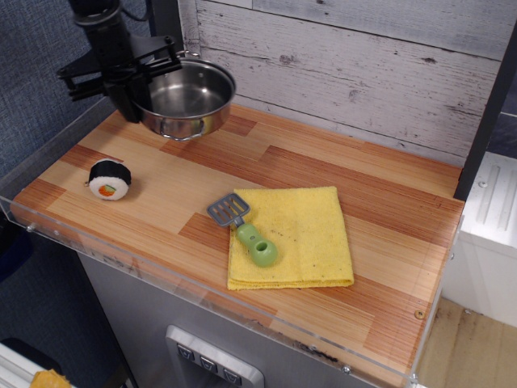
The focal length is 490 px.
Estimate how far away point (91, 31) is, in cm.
38.5
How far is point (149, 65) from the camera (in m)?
0.434
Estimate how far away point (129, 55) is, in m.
0.410
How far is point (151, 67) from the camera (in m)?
0.432
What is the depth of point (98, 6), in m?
0.372
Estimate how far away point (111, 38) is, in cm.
39.4
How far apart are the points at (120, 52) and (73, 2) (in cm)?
5.3
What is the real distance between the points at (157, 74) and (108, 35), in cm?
5.8
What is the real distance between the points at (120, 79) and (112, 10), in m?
0.068
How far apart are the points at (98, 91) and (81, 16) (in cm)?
7.3
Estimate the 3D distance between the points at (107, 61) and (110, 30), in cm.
2.8
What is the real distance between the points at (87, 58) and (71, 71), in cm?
1.9
